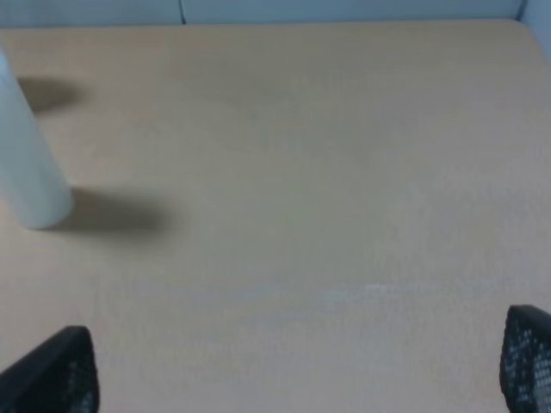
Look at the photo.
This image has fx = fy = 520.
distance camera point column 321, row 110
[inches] 21.5in
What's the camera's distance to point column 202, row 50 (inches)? 24.6in
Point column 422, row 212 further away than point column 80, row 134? no
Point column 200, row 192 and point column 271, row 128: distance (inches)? 4.3in
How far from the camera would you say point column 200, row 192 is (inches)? 18.5in
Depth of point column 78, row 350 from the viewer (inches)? 4.4in
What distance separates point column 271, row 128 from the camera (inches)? 20.7in
